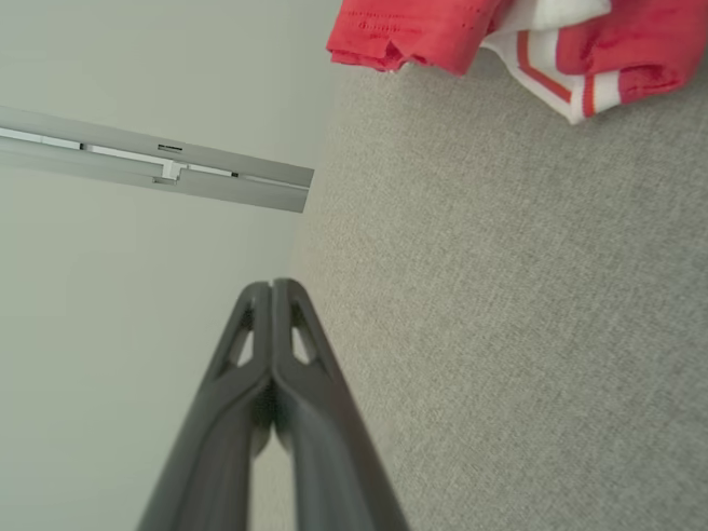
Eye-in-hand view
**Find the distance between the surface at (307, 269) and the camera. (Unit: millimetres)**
Approximately 433mm.

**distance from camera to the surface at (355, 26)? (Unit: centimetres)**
The surface at (355, 26) sits about 24.2cm away.

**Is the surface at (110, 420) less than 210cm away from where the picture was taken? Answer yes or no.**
Yes.

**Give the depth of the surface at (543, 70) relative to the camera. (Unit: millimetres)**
Around 198mm.

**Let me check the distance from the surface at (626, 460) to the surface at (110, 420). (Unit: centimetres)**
Around 90.5cm.

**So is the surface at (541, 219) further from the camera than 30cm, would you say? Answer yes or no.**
No.

